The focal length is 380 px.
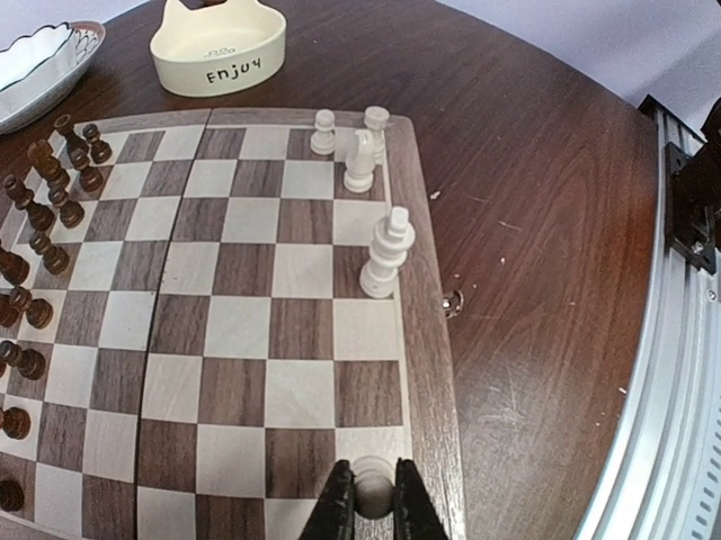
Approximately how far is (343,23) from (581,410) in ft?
1.465

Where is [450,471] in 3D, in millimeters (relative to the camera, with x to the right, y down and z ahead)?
(35, 83, 150)

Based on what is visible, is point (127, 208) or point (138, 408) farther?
point (127, 208)

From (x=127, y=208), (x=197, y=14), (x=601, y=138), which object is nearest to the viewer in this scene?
(x=127, y=208)

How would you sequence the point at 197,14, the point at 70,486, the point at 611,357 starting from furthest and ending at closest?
the point at 197,14
the point at 611,357
the point at 70,486

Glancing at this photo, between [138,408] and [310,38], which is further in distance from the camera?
[310,38]

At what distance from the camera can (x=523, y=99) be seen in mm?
339

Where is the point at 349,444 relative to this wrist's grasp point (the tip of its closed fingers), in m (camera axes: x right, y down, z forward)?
(-0.010, 0.016, 0.057)

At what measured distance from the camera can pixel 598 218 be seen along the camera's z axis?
0.893ft

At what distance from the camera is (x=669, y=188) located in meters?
0.308

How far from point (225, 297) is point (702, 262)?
389 mm

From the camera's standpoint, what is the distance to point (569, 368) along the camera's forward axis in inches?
8.13

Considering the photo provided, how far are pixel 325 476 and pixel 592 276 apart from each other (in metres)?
0.221

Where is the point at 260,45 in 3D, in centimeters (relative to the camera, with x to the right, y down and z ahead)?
(-9.1, -19.5, 26.3)

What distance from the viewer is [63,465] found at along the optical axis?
0.397ft

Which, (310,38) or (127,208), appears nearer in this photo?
(127,208)

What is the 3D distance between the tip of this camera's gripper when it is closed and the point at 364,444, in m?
0.061

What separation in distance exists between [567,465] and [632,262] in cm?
17.4

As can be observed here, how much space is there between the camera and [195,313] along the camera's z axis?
0.547 feet

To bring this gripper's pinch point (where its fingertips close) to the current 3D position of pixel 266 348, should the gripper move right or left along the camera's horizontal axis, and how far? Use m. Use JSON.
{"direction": "left", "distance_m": 0.048}

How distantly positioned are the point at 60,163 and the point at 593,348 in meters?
0.366

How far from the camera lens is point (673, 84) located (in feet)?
1.259

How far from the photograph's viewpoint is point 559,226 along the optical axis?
26.0 cm

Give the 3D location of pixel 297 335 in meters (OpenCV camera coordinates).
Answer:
(-0.033, 0.025, 0.170)

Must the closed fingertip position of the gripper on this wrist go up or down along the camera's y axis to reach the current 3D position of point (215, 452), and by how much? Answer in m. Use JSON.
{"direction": "down", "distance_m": 0.019}

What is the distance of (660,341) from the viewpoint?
0.225 metres

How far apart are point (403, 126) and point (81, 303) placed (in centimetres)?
22.9
